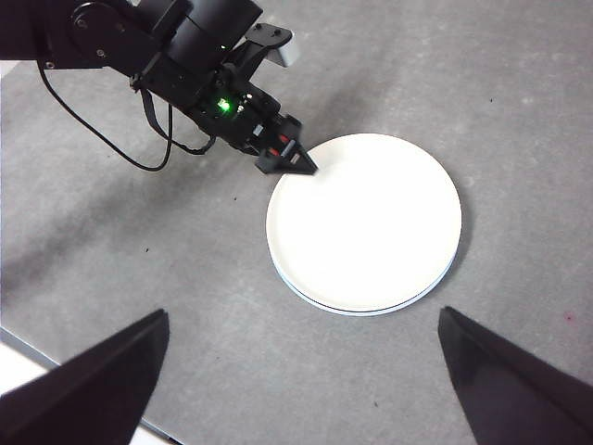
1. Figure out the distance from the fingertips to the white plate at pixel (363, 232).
348 millimetres
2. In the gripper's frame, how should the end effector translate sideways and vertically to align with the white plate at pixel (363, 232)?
66 millimetres right / 108 millimetres down
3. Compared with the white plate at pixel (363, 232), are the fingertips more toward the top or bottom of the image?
bottom
